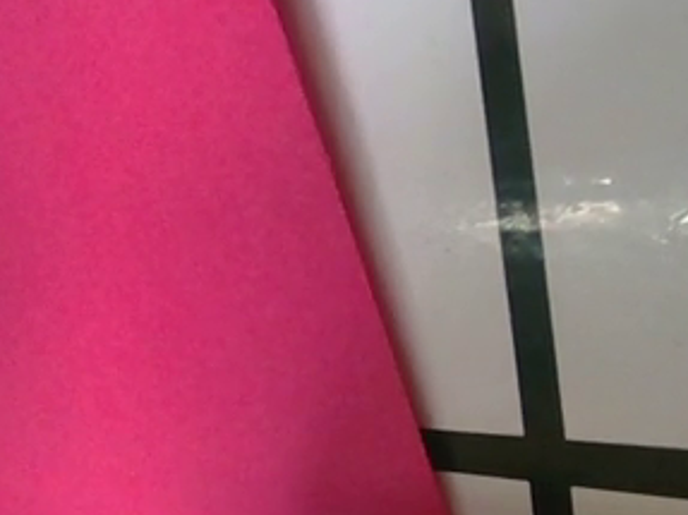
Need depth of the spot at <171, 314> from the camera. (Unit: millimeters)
Maybe 108 millimeters.
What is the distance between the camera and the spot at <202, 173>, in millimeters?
Somewhere near 101 millimeters.
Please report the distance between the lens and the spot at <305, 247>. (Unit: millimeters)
Roughly 94 millimeters.
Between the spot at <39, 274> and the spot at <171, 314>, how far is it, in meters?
Straight line: 0.028 meters.
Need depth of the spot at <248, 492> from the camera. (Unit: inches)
Close to 4.1 inches.
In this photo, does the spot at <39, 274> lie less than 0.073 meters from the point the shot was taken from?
No
